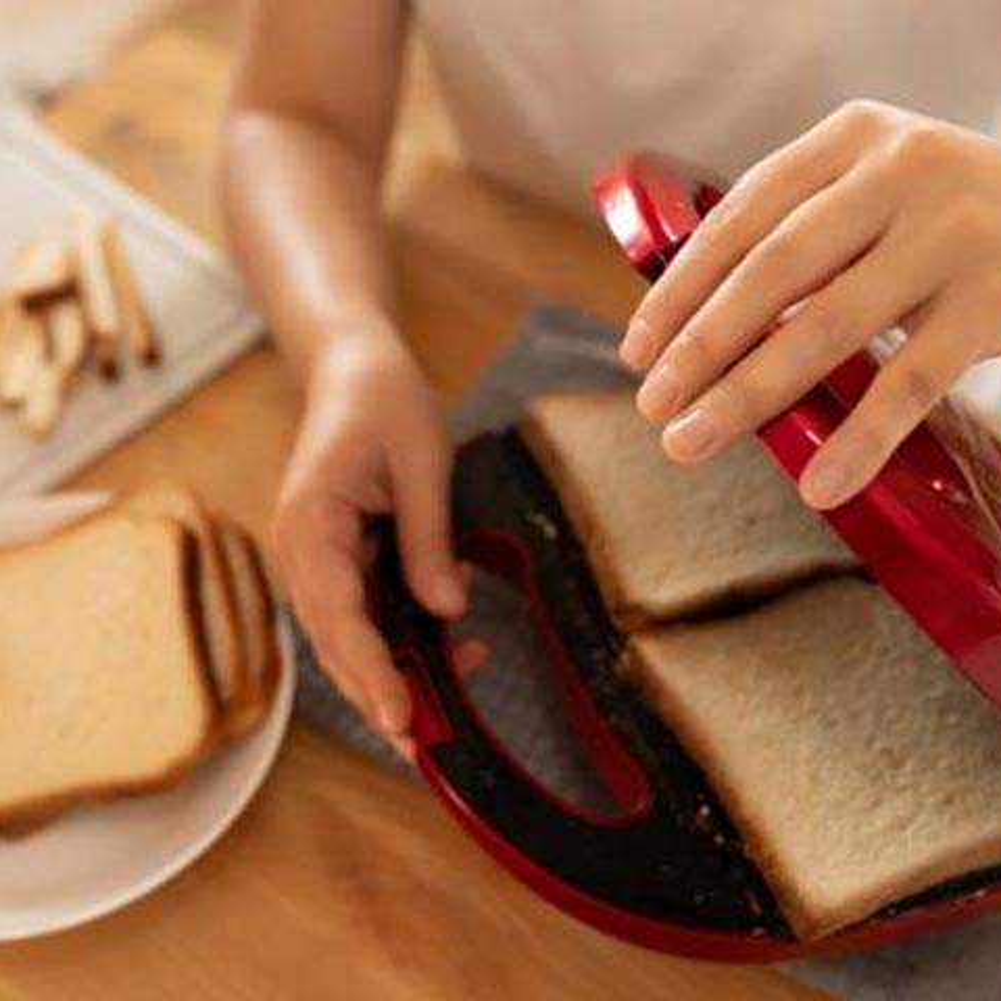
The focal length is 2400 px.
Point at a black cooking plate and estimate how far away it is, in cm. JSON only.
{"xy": [622, 743], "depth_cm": 85.1}
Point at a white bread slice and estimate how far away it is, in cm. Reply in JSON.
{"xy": [847, 749], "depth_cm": 83.0}
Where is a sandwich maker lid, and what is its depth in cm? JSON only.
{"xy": [958, 543], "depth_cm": 71.7}
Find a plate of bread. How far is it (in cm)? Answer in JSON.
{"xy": [30, 718], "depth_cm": 92.1}
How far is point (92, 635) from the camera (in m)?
0.942
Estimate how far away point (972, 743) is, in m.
0.824
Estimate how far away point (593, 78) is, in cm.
107.8
